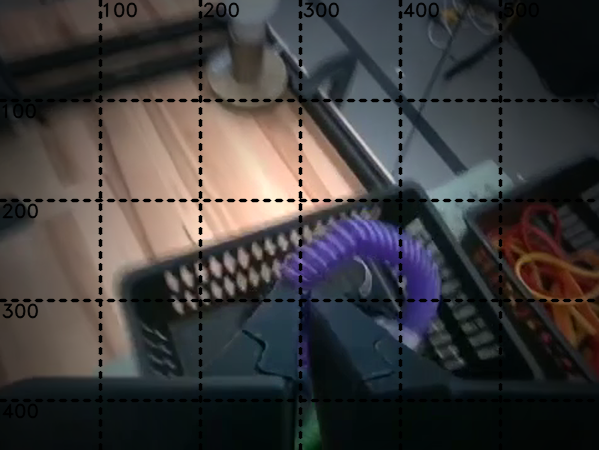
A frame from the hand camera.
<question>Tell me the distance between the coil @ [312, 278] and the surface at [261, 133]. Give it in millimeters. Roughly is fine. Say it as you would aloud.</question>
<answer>Three hundred ninety-five millimetres.</answer>
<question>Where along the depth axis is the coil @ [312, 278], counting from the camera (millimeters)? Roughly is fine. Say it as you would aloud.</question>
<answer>One hundred two millimetres.</answer>
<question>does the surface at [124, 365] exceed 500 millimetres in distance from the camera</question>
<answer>No.</answer>
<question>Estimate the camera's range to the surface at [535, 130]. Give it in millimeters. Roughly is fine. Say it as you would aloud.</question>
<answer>One thousand eight hundred eighty-six millimetres.</answer>
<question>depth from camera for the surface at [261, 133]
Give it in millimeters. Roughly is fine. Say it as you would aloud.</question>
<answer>Four hundred seventy-five millimetres.</answer>
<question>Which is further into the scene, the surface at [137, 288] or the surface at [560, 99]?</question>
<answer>The surface at [560, 99].</answer>
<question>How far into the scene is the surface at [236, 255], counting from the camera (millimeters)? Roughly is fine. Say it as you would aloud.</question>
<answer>One hundred eighty-seven millimetres.</answer>
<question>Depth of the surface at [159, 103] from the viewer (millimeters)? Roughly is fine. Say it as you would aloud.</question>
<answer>Four hundred sixty-six millimetres.</answer>
